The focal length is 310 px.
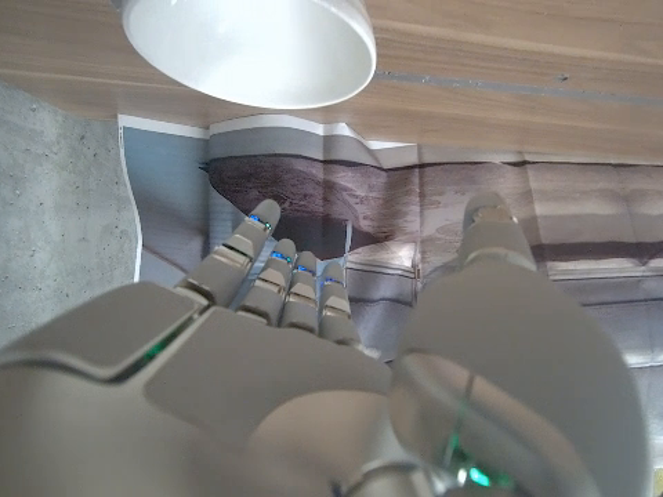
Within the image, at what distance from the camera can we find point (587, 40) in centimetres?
25.8

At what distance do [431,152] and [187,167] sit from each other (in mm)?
454

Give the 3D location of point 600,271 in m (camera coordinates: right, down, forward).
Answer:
(0.540, 0.042, 0.584)

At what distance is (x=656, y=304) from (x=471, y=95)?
0.603 metres

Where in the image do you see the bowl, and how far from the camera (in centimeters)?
(250, 49), 21.7 centimeters

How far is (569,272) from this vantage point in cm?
57.4

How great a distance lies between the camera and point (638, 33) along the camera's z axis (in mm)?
245

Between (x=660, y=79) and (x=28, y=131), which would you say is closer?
(x=660, y=79)

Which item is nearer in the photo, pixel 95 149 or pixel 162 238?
pixel 162 238

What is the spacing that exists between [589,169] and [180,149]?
2.698 ft

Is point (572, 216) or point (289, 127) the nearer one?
point (289, 127)

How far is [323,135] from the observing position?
0.505m

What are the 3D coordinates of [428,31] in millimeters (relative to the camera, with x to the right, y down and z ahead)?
(83, -170, 258)

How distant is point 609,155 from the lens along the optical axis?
0.616m

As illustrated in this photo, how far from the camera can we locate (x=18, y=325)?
17.11 inches

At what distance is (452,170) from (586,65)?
0.322m

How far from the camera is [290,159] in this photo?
48.2cm

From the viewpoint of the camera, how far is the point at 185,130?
1.760ft
